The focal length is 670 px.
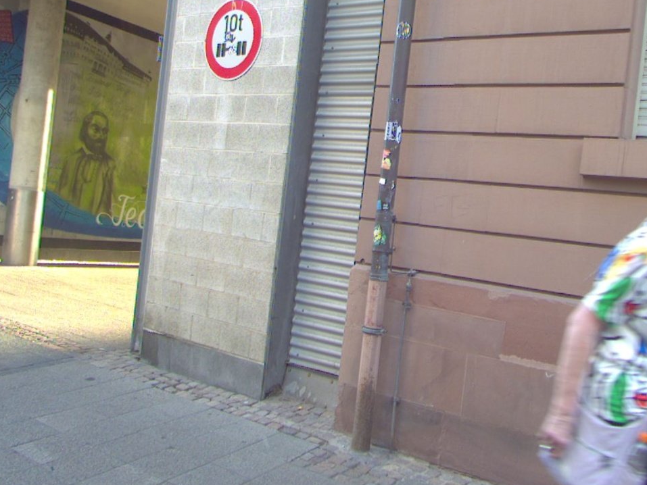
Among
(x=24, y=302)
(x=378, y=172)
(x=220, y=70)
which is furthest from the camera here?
(x=24, y=302)

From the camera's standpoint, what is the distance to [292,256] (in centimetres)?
474

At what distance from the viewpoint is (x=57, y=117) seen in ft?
37.8

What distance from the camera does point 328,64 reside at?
186 inches

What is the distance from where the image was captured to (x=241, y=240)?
16.0 feet

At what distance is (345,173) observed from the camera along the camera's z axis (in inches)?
181

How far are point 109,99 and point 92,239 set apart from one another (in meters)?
2.42

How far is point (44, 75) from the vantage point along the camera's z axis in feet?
34.2

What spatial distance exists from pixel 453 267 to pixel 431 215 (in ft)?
1.07

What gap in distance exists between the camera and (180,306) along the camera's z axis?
17.1 feet

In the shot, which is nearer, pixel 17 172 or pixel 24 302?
pixel 24 302

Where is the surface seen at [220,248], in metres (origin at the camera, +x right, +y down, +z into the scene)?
(-0.75, 0.05, 4.98)

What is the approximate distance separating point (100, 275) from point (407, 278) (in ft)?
26.2

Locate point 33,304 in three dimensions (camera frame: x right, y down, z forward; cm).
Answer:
(-311, 65, 757)

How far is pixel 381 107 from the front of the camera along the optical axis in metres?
4.14

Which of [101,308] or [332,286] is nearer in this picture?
[332,286]

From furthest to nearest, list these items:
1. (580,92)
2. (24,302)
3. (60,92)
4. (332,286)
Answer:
(60,92) → (24,302) → (332,286) → (580,92)

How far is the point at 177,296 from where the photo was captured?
525 centimetres

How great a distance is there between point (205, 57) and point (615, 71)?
2987 millimetres

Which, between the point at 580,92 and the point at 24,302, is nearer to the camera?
the point at 580,92

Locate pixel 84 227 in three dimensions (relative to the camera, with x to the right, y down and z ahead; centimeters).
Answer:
(-415, -26, 1216)

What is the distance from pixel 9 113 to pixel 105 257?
2.91 metres

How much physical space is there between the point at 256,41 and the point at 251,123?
22.4 inches
